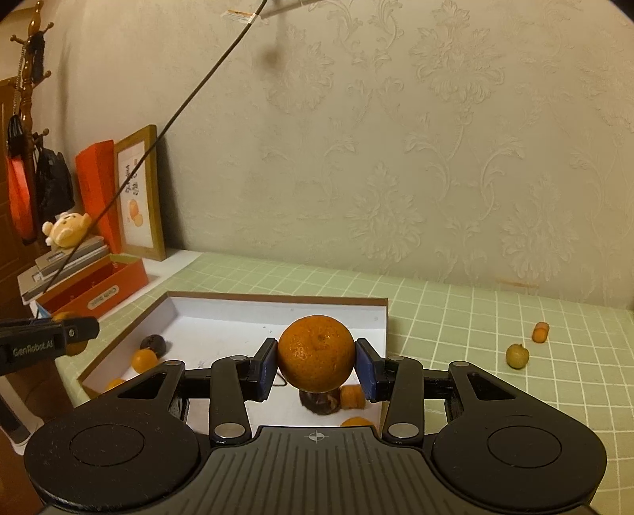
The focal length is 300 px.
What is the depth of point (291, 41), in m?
0.387
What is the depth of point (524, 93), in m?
0.274
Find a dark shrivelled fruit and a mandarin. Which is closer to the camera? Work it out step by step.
Dark shrivelled fruit: at (320, 402), depth ≈ 24.6 cm
Mandarin: at (316, 353), depth ≈ 12.2 cm
Depths: 12.2 < 24.6
Closer to the camera: mandarin
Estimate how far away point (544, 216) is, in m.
0.334
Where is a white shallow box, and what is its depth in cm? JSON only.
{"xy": [277, 313], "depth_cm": 38.1}
